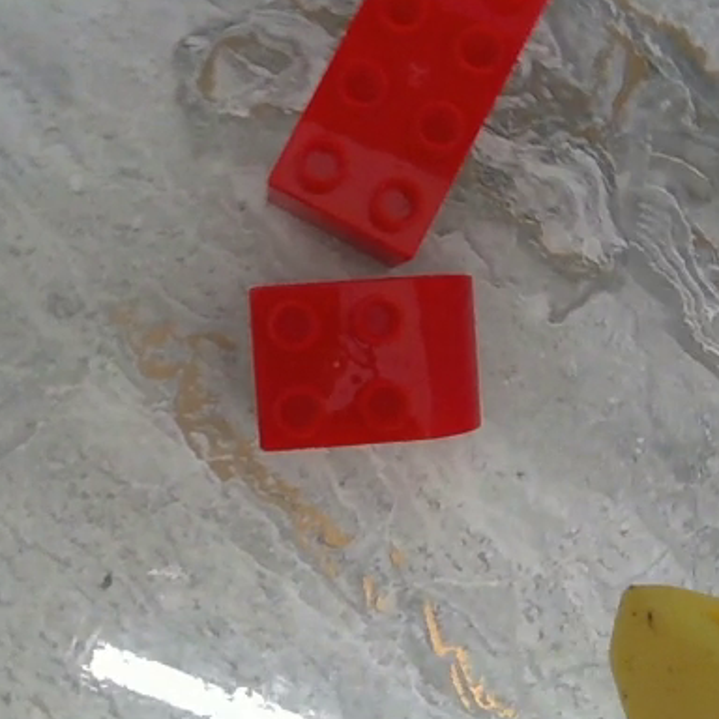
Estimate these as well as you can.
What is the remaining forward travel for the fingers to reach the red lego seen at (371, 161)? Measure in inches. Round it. 3 in
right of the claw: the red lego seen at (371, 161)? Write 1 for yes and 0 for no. 1
